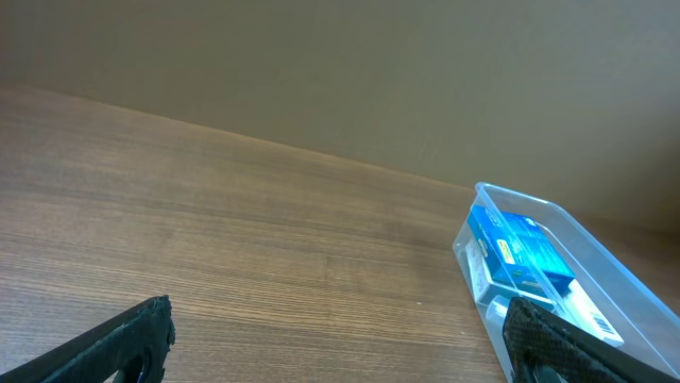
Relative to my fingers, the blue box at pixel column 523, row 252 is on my right.
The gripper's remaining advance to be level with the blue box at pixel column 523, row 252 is 23.0cm.
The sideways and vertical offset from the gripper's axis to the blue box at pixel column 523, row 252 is 19.4cm to the right and 14.6cm down.
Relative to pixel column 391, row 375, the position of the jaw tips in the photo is higher.
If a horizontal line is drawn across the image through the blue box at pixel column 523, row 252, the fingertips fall below it.
